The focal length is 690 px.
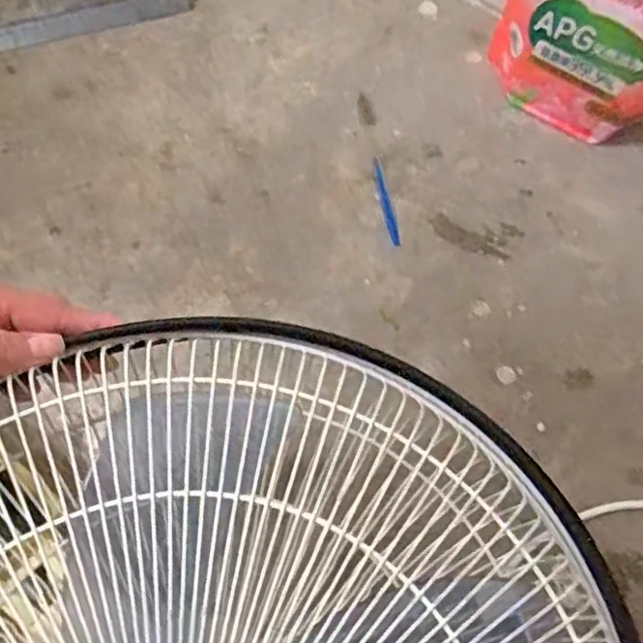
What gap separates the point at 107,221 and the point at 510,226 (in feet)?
1.255

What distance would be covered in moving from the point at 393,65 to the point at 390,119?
79mm

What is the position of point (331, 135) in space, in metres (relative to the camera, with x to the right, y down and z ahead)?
(0.010, -0.184, 0.683)

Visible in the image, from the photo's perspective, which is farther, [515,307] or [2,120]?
[2,120]

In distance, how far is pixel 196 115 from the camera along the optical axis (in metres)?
0.694

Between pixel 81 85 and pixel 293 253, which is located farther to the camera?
pixel 81 85

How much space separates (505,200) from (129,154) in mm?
371

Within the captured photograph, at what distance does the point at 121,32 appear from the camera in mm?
728

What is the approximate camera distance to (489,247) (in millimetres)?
646

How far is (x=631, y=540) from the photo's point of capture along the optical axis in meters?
0.551

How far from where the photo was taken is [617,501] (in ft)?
1.850

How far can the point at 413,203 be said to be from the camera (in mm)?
662

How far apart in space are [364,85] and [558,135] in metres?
0.204

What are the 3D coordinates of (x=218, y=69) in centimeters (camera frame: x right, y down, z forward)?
(-10.8, -26.3, 71.8)

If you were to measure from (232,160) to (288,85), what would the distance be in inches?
4.25

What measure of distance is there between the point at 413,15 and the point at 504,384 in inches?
16.41

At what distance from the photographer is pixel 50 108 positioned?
0.697 m

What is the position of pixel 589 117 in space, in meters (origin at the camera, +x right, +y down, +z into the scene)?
(0.258, -0.196, 0.662)

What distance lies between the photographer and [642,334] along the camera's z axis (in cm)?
61.4

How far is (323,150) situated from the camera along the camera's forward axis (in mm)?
679
